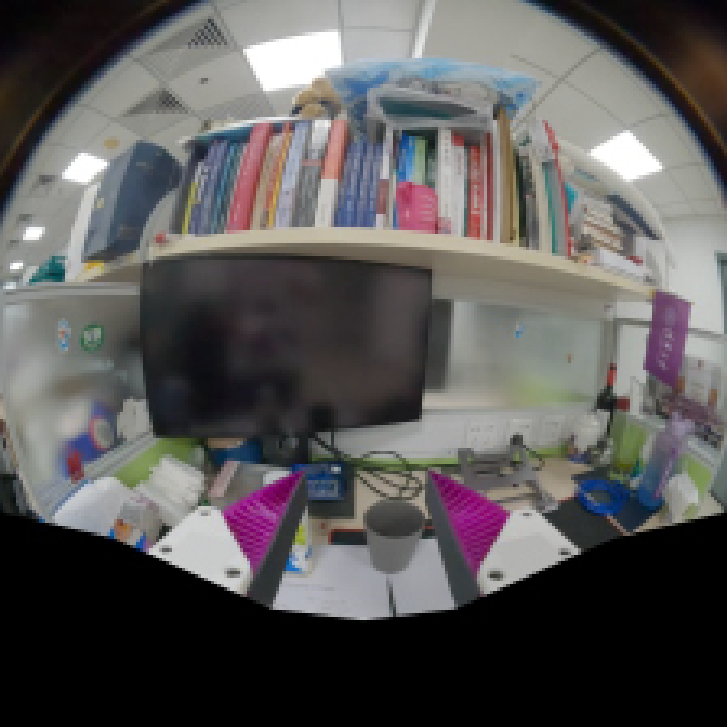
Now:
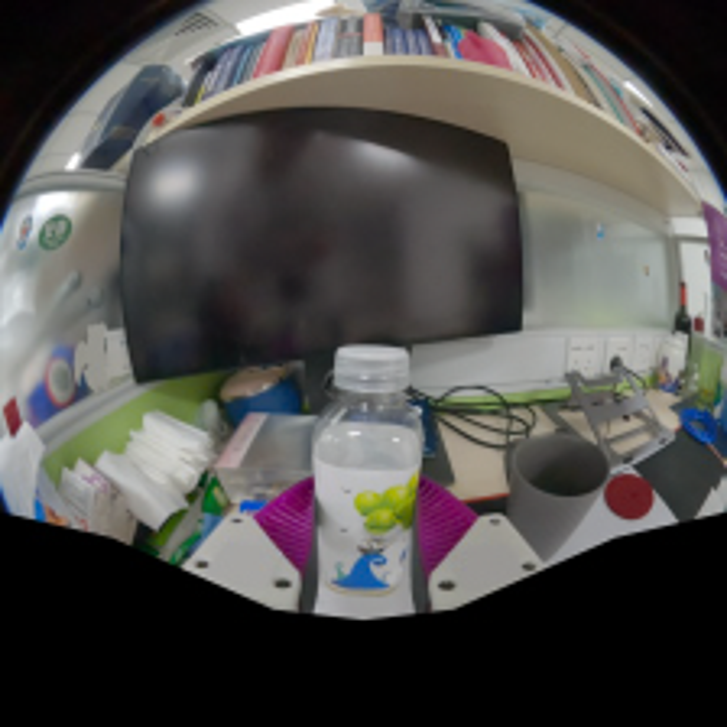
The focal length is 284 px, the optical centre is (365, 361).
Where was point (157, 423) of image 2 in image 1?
[170, 463]
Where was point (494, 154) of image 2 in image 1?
[418, 283]
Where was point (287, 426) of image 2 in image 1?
[251, 471]
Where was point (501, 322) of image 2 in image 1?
[402, 414]
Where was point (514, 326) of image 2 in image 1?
[414, 415]
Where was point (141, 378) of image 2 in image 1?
[158, 433]
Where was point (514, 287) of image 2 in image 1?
[416, 389]
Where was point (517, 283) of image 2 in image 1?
[419, 386]
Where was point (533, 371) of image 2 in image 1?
[436, 443]
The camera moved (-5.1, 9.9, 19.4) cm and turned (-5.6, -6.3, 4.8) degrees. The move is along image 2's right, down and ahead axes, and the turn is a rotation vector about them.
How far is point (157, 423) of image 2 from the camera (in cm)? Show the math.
In image 1: (170, 463)
Lens distortion: too large to triangulate
Depth by eye ≈ 25.3 cm
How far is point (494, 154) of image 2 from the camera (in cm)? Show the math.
In image 1: (418, 283)
Lens distortion: too large to triangulate
Depth by eye ≈ 30.0 cm
